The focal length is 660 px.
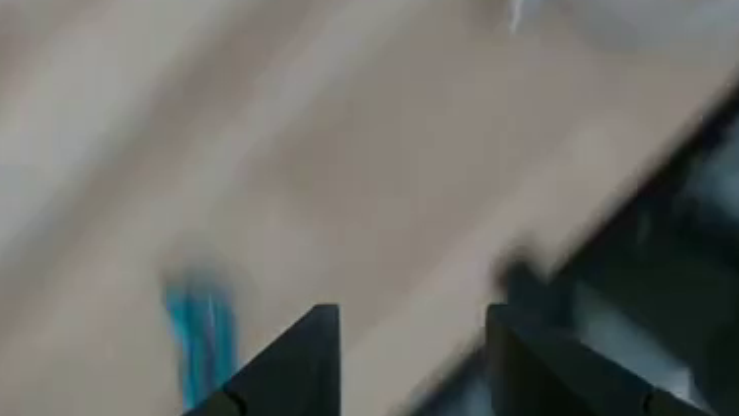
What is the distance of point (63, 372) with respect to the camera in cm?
26.9

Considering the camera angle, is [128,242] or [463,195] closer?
[128,242]

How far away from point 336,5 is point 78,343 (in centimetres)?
17.4

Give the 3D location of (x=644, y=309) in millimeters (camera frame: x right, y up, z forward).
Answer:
(145, -54, 350)

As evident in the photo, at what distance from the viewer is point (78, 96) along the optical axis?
24.2 centimetres

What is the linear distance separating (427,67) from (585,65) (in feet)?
0.254

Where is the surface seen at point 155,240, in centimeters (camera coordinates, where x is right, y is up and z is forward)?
(-8.8, -1.3, 26.6)

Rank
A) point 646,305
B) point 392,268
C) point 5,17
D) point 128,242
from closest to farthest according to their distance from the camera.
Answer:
point 5,17
point 128,242
point 392,268
point 646,305

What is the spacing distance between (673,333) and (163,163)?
0.278m

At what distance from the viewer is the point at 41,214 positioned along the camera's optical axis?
250 millimetres

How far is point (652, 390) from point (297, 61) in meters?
0.213

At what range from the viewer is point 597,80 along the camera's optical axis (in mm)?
306

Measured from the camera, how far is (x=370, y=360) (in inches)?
12.30

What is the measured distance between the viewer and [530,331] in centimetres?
9.2

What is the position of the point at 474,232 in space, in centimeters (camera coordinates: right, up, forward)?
(4.9, -1.1, 31.0)

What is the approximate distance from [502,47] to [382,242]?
100 millimetres

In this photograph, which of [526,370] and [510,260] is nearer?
[526,370]

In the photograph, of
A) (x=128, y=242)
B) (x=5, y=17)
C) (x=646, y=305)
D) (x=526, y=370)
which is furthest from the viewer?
(x=646, y=305)

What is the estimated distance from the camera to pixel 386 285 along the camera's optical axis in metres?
0.304

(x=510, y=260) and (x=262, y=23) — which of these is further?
(x=510, y=260)

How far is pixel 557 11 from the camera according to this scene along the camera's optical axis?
0.290m

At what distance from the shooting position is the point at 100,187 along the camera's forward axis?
25.3 centimetres
